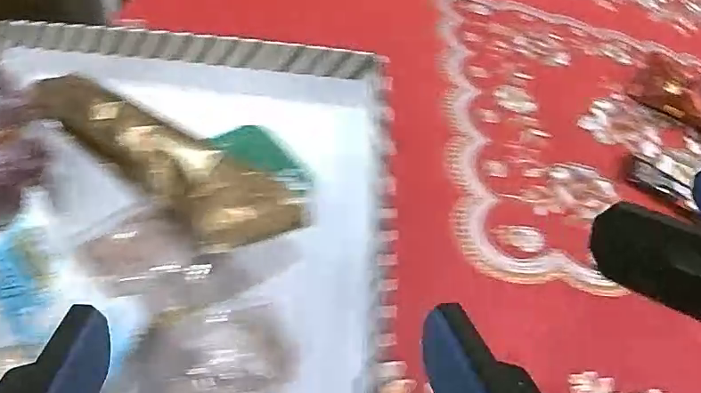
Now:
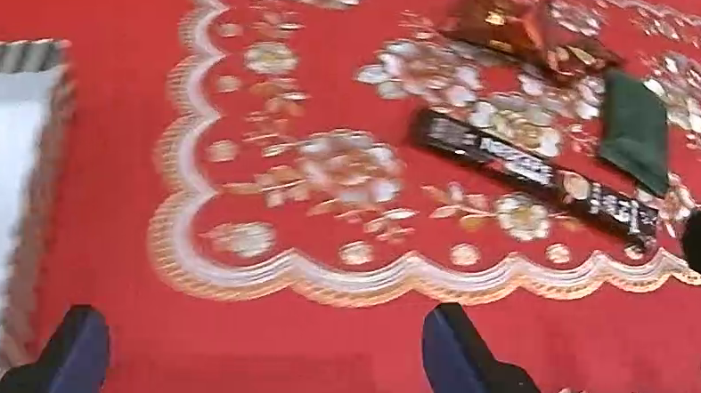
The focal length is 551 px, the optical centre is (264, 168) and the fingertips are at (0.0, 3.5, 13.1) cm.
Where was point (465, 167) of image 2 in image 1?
[661, 203]
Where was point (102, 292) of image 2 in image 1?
[420, 268]
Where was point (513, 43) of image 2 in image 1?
[684, 110]
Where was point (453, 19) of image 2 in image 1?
[637, 85]
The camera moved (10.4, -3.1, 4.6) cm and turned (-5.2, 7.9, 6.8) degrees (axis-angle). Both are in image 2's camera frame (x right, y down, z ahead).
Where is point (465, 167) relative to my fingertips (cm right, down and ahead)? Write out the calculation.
Same point in image 1: (661, 203)
Lens distortion: too large to triangulate
Depth ≈ 26.0 cm
Right of the camera ≈ 10.0 cm
Down from the camera ≈ 0.0 cm
From the fingertips = (right, down, depth) - fingertips = (10.0, 0.0, 26.0) - (0.0, 3.5, 13.1) = (10.0, -3.5, 12.9) cm
Between the fingers? no
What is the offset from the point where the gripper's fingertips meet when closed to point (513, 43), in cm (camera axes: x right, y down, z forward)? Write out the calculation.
Same point in image 1: (684, 110)
Lens distortion: too large to triangulate
Depth ≈ 30.5 cm
Right of the camera ≈ 15.2 cm
Down from the camera ≈ -7.7 cm
From the fingertips = (right, down, depth) - fingertips = (15.2, -7.7, 30.5) - (0.0, 3.5, 13.1) = (15.2, -11.2, 17.4) cm
Between the fingers? no
